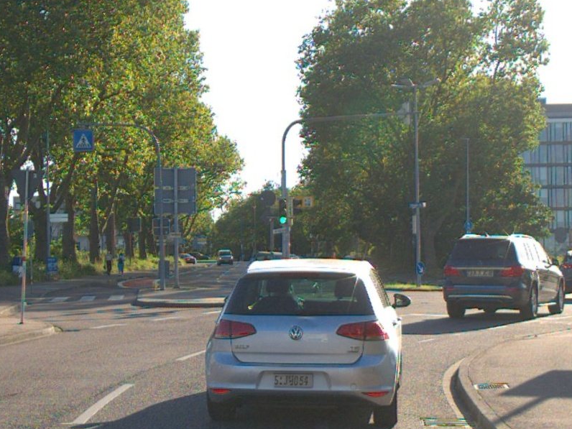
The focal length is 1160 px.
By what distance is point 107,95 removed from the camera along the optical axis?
65.8 meters

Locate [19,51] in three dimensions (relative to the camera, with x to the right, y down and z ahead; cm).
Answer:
(-1226, -716, 5277)

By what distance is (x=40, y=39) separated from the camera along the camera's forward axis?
1997 inches

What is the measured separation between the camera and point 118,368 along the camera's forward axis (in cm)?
1530

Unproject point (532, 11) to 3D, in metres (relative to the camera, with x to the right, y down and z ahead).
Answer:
(16.44, -12.94, 79.80)

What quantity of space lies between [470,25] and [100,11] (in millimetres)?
33657

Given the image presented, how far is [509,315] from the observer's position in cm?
2792

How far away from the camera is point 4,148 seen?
58.8 metres

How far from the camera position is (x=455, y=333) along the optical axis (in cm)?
2215

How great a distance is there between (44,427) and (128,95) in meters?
56.0

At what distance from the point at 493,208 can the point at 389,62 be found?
543 inches

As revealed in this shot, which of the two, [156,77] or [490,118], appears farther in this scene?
[490,118]

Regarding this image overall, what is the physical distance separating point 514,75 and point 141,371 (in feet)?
228

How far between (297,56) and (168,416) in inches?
2643

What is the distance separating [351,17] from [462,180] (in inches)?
502

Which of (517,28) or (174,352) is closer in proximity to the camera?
(174,352)

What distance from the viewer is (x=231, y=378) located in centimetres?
992

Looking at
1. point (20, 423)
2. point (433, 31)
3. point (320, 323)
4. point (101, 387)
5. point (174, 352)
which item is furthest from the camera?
point (433, 31)

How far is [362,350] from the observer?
9.77 metres

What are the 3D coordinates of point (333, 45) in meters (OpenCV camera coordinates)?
(3.00, -10.27, 74.79)

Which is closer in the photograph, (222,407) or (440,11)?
(222,407)

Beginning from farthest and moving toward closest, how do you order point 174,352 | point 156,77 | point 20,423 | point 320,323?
1. point 156,77
2. point 174,352
3. point 20,423
4. point 320,323

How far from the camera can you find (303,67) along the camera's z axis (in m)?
77.7
